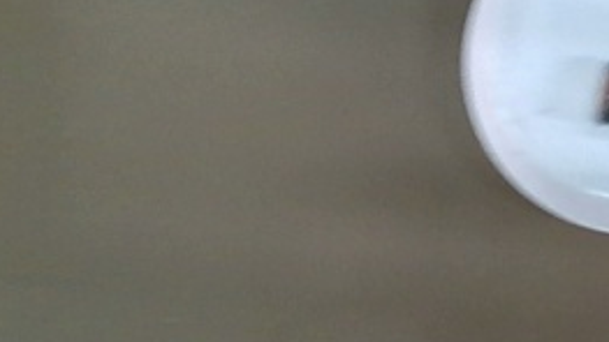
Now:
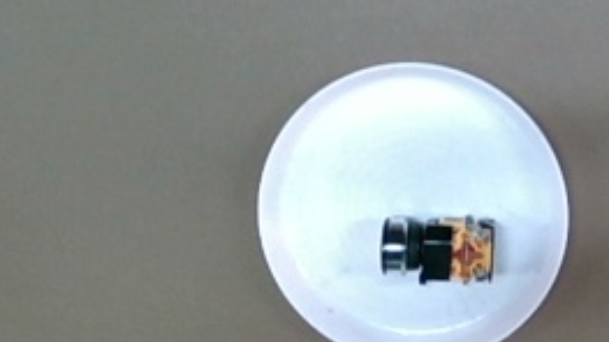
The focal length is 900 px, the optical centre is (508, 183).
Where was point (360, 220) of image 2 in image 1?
[578, 56]
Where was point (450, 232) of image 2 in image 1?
out of view
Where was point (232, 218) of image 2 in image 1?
[427, 24]
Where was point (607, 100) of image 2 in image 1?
out of view
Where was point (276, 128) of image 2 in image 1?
out of view
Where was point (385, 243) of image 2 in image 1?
out of view
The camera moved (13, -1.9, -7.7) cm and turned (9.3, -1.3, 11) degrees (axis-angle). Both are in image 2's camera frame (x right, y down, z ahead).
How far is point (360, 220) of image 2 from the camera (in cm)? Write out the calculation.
Same point in image 1: (578, 56)
Lens distortion: small
Corrected for the turn = (578, 56) rotated by (-9.3, 1.3, -11) degrees = (586, 189)
Parallax in x = 586 - 360 = 226 px
Pixels from centre = 586 - 508 = 78 px
Depth = (focal length × move right - pixels from centre × move ahead) / parallax = (900 × 13 - 78 × (-7.7)) / 226 = (11700 - (-600.6)) / 226 = 12300.6 / 226 = 54.4 cm
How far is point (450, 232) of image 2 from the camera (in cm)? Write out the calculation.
Same point in image 1: out of view, so can't triangulate
Estimated depth ≈ 52.4 cm
